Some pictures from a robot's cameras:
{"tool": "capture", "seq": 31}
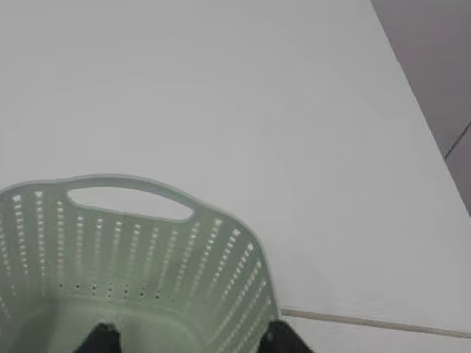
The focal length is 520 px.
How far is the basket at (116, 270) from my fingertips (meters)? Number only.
0.199
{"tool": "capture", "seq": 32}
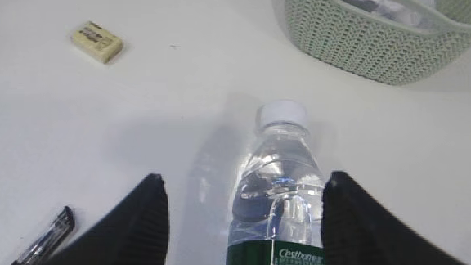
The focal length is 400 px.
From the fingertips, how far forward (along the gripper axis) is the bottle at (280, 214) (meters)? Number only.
0.069
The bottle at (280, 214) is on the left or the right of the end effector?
right
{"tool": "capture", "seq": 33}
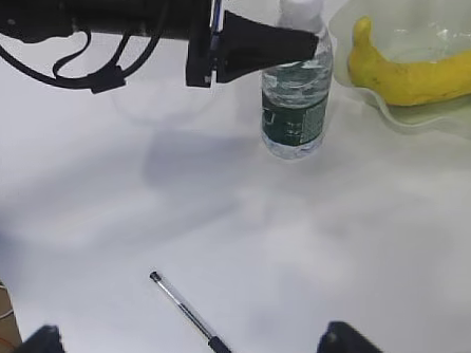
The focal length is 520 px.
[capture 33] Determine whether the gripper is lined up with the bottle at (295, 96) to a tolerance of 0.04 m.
No
